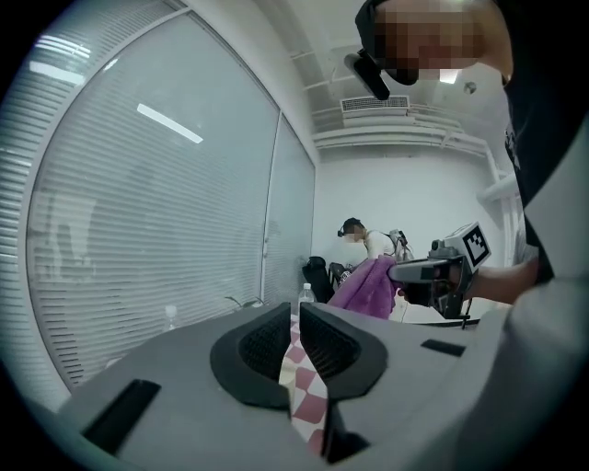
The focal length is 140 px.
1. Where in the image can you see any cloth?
363,285
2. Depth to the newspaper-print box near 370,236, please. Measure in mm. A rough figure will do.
I don't see the newspaper-print box anywhere in the frame.
